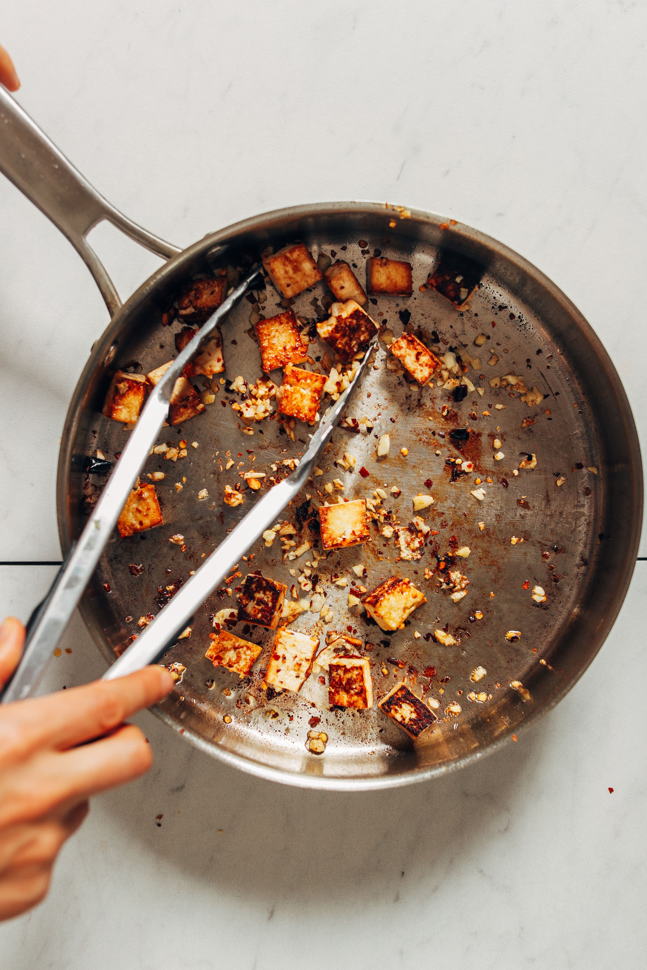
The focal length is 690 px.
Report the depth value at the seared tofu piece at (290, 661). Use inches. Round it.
That's 13 in.
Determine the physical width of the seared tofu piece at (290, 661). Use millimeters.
Looks like 21 mm.
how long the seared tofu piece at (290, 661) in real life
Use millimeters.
It comes to about 30 mm.
